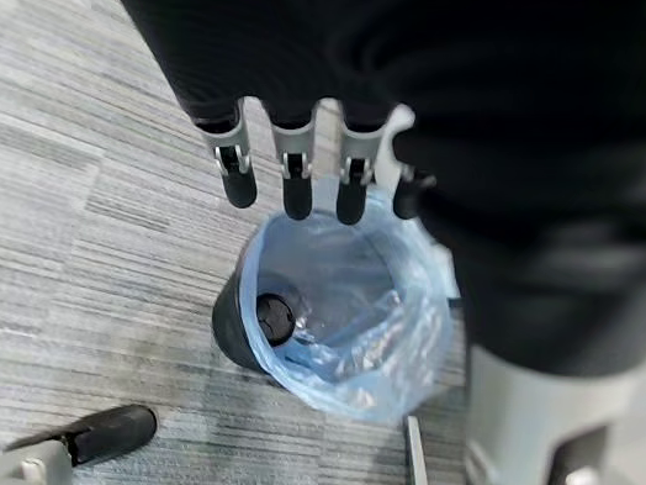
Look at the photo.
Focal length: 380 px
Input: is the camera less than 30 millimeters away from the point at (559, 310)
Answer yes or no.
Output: No.
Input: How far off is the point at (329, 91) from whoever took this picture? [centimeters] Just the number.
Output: 9.0
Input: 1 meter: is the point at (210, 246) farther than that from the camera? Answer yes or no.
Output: No.
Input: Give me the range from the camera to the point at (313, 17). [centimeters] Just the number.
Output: 6.7
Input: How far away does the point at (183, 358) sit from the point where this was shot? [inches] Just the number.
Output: 22.3
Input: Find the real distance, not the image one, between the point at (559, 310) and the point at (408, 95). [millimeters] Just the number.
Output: 43
